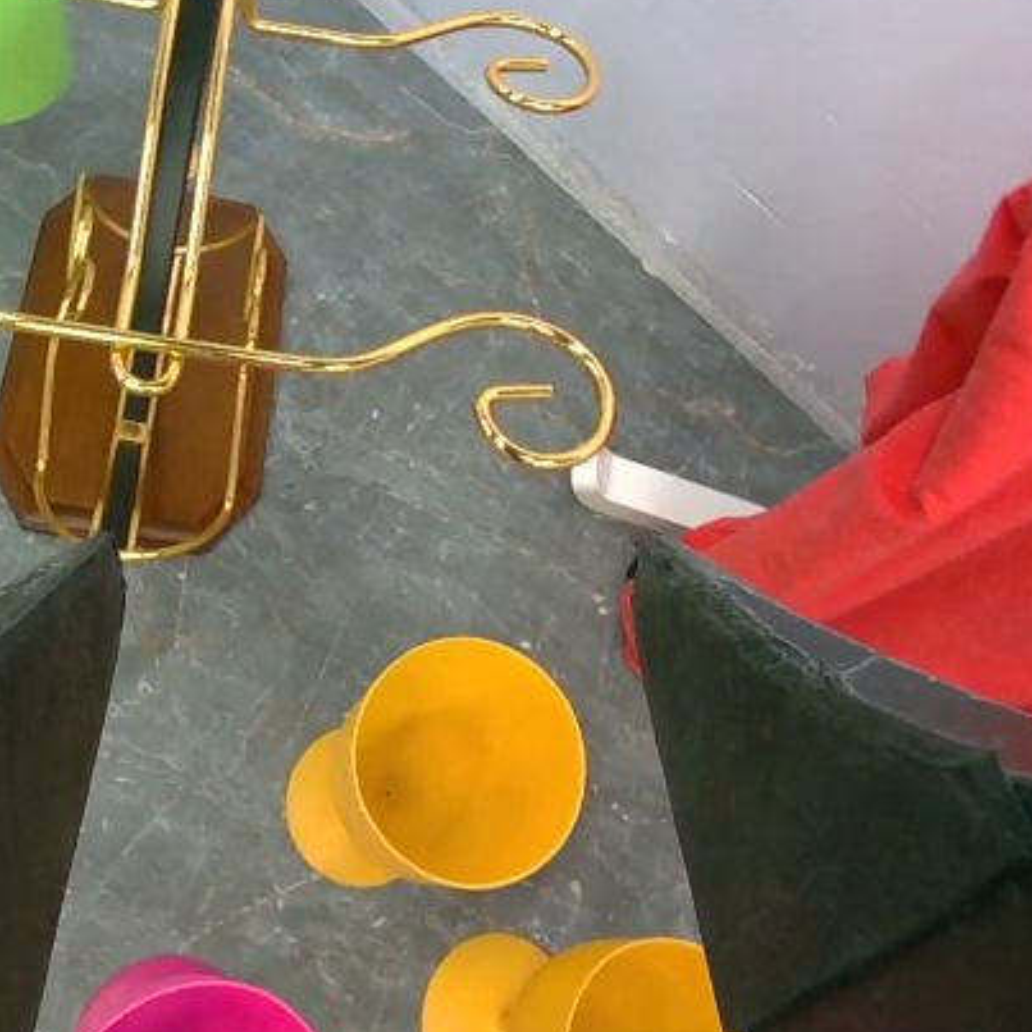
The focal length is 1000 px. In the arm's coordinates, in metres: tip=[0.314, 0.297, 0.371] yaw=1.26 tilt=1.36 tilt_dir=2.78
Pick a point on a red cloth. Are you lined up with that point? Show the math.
Red cloth: pixel (1010, 536)
Spot straight below the gripper: (180, 826)
Offset right in the image ≈ 0.277 m
Offset up in the image ≈ 0.085 m
Image right, in the arm's axes = (cos(yaw), sin(yaw)) = (cos(1.26), sin(1.26)) = (0.306, 0.952)
Image up, in the arm's axes = (-sin(yaw), cos(yaw)) = (-0.952, 0.306)
Move = offset right × image right + offset up × image up = 0.277 × (0.306, 0.952) + 0.085 × (-0.952, 0.306) = (0.004, 0.290) m
Goal = tip + move = (0.314, 0.297) + (0.004, 0.290) = (0.318, 0.587) m
Length of the move = √(0.004² + 0.290²) = 0.290 m
Lined up (within 0.02 m)? 0.290 ≥ 0.02, so no
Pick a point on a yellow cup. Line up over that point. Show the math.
Yellow cup: pixel (446, 784)
Spot straight below the gripper: (180, 826)
Offset right in the image ≈ 0.106 m
Offset up in the image ≈ 0.012 m
Image right, in the arm's axes = (cos(yaw), sin(yaw)) = (cos(1.26), sin(1.26)) = (0.306, 0.952)
Image up, in the arm's axes = (-sin(yaw), cos(yaw)) = (-0.952, 0.306)
Move = offset right × image right + offset up × image up = 0.106 × (0.306, 0.952) + 0.012 × (-0.952, 0.306) = (0.021, 0.105) m
Goal = tip + move = (0.314, 0.297) + (0.021, 0.105) = (0.335, 0.402) m
Length of the move = √(0.021² + 0.105²) = 0.107 m
Lined up before moving (within 0.02 m)? 0.107 ≥ 0.02, so no
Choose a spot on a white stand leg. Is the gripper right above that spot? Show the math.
White stand leg: pixel (623, 490)
Spot straight below the gripper: (180, 826)
Offset right in the image ≈ 0.229 m
Offset up in the image ≈ 0.184 m
Image right, in the arm's axes = (cos(yaw), sin(yaw)) = (cos(1.26), sin(1.26)) = (0.306, 0.952)
Image up, in the arm's axes = (-sin(yaw), cos(yaw)) = (-0.952, 0.306)
Move = offset right × image right + offset up × image up = 0.229 × (0.306, 0.952) + 0.184 × (-0.952, 0.306) = (-0.105, 0.274) m
Goal = tip + move = (0.314, 0.297) + (-0.105, 0.274) = (0.209, 0.571) m
Length of the move = √((-0.105)² + 0.274²) = 0.293 m
Lined up (within 0.02 m)? 0.293 ≥ 0.02, so no
